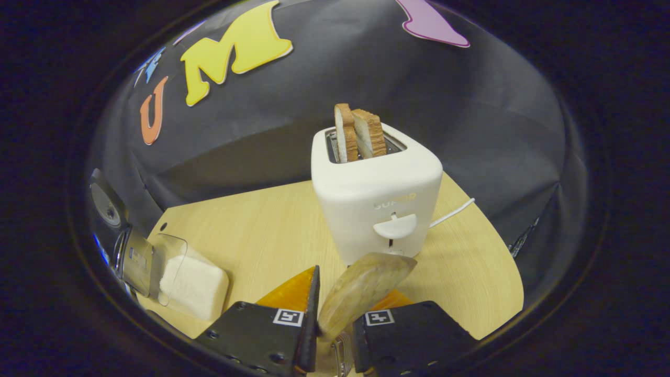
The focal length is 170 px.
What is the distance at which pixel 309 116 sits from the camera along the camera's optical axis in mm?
298

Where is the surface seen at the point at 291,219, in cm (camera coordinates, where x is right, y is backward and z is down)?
(-8.1, -34.9, 3.6)

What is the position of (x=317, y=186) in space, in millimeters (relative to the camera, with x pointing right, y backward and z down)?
(-11, -141, -17)

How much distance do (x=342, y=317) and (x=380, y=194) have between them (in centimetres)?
9.8

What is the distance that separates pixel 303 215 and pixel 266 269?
14.6 cm

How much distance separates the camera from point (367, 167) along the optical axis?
5.76 inches

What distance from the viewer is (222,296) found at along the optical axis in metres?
0.205

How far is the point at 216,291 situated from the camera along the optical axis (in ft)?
0.655

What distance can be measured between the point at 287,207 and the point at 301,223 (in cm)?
7.5

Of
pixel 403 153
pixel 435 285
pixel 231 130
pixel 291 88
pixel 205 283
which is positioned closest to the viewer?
pixel 403 153

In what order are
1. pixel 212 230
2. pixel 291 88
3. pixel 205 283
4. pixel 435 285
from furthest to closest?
1. pixel 212 230
2. pixel 291 88
3. pixel 205 283
4. pixel 435 285

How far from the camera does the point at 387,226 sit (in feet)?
0.437

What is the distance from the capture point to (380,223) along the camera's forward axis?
138 millimetres

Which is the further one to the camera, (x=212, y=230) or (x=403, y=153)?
(x=212, y=230)

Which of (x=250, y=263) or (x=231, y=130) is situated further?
(x=231, y=130)

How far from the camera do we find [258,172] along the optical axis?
439 mm

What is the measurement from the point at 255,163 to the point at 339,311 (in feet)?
1.426

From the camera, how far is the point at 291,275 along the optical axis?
24.6cm

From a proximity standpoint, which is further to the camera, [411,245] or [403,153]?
[411,245]

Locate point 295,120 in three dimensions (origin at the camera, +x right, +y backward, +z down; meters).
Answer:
(-0.072, -0.307, -0.193)

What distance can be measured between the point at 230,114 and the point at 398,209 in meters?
0.412

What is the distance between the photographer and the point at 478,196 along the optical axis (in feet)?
1.169
